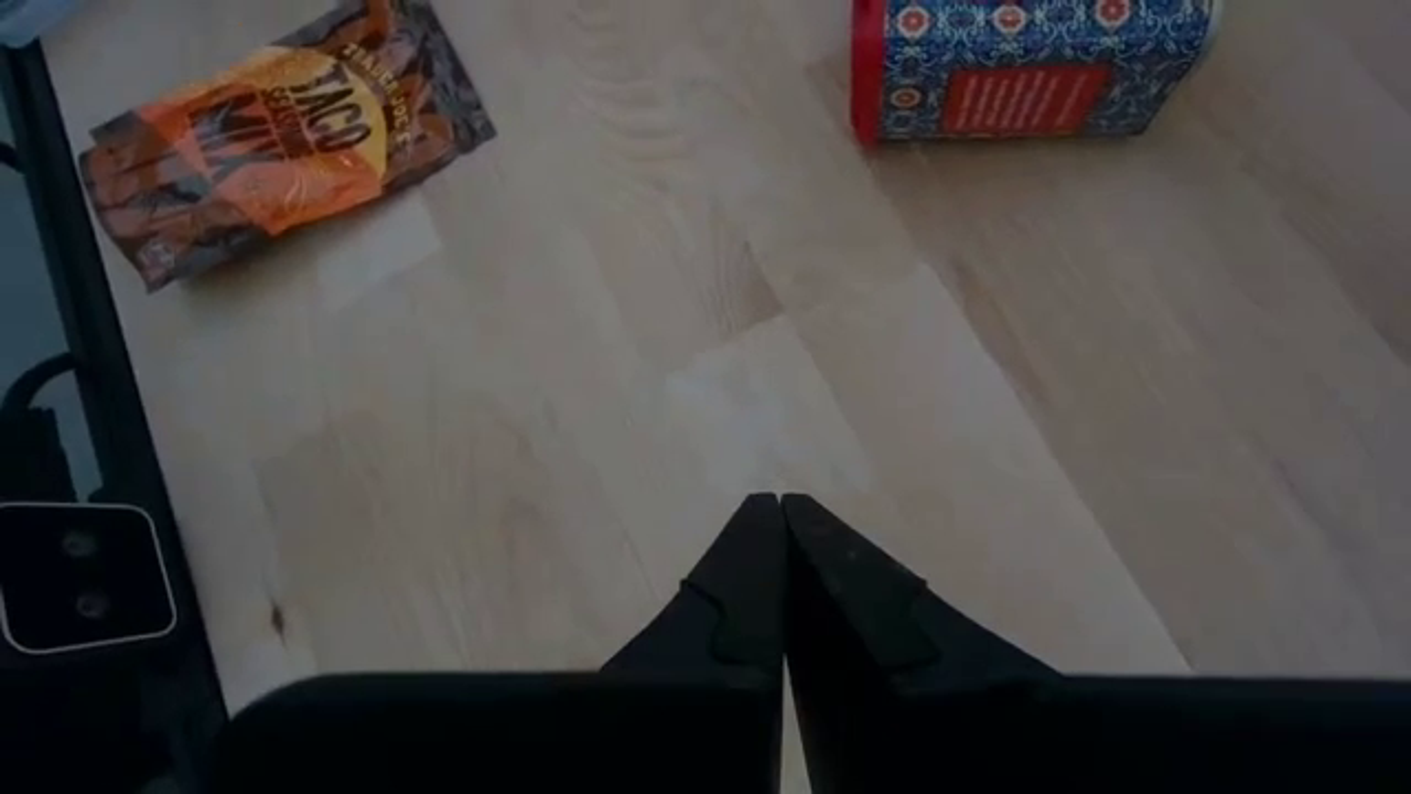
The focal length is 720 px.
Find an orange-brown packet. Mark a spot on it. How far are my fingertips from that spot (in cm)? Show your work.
Where the fingertips would meet: at (779, 520), depth ~ 10.9 cm
Orange-brown packet: at (278, 129), depth ~ 24.1 cm
Ahead = object depth - fingertip depth = 24.1 - 10.9 = 13.2 cm
Right of the fingertips ~ -15.6 cm
Down from the fingertips ~ -11.0 cm
Straight-line distance = sqrt(ahead**2 + right**2 + down**2) = sqrt(13.2**2 + (-15.6)**2 + (-11.0)**2) = 23.2 cm
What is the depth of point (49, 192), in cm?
27.0
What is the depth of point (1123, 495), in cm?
18.6
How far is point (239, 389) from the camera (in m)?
0.237
